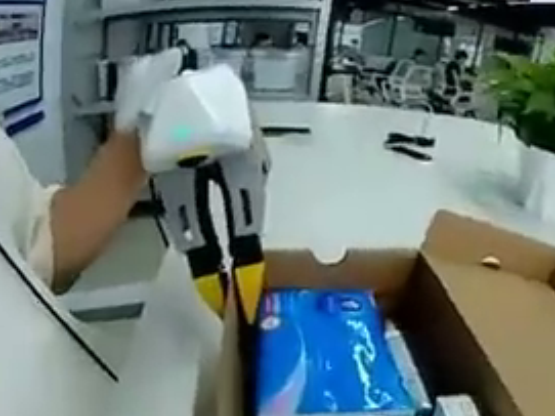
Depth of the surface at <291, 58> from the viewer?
232.7 cm
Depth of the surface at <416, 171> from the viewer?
90.3 cm
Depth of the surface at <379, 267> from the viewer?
35.2 cm
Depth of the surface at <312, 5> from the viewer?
212.0 cm
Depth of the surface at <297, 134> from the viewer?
118.1 cm
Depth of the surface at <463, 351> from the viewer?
25.2 cm
